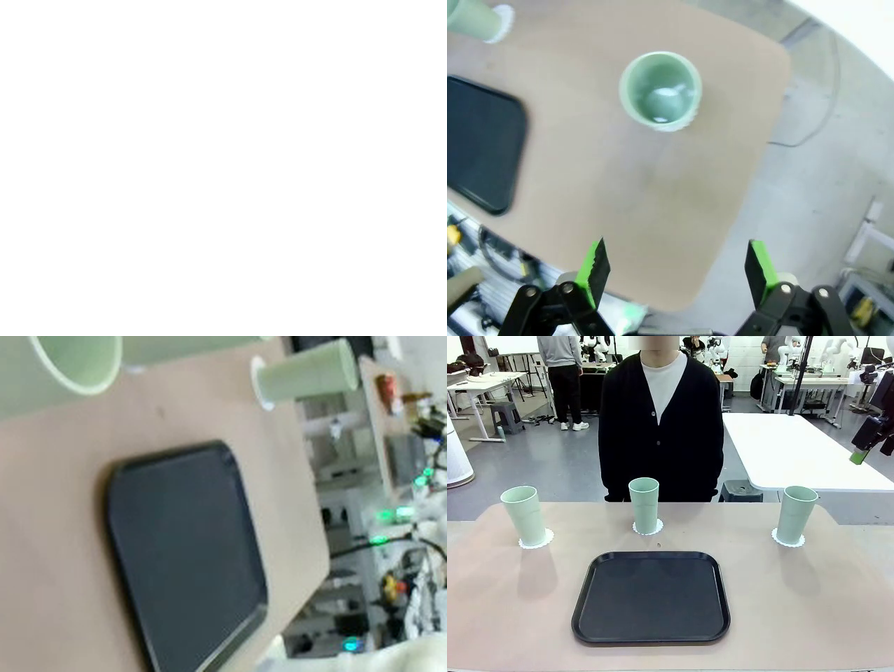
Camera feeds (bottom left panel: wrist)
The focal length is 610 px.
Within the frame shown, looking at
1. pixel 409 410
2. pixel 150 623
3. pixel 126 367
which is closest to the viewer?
pixel 150 623

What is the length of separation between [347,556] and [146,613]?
1989mm

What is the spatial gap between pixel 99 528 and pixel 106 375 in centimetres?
26.0

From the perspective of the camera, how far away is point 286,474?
111.8 centimetres

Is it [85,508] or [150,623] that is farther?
[150,623]

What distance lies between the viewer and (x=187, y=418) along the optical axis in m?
0.786

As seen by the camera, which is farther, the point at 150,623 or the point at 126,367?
the point at 126,367

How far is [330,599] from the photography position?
2.883 meters

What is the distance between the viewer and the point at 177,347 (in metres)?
0.633

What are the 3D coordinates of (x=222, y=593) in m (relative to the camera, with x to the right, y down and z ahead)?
(-0.002, 0.114, 0.780)

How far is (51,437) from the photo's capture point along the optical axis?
0.532 meters

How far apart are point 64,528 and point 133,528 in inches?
4.17

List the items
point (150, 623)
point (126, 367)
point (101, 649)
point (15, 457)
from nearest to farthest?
point (15, 457), point (101, 649), point (150, 623), point (126, 367)

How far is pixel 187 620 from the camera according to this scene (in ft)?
2.242

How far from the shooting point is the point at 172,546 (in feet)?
2.256

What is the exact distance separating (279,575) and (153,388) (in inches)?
15.96

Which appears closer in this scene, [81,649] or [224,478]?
[81,649]

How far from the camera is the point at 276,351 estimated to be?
1200mm

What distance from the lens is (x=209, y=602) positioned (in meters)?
0.743

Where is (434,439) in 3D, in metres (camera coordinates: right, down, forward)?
(0.926, -0.306, 2.614)

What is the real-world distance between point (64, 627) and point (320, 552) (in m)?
0.798

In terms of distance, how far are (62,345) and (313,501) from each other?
925 millimetres

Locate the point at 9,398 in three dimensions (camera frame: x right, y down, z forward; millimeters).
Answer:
(-116, -59, 318)
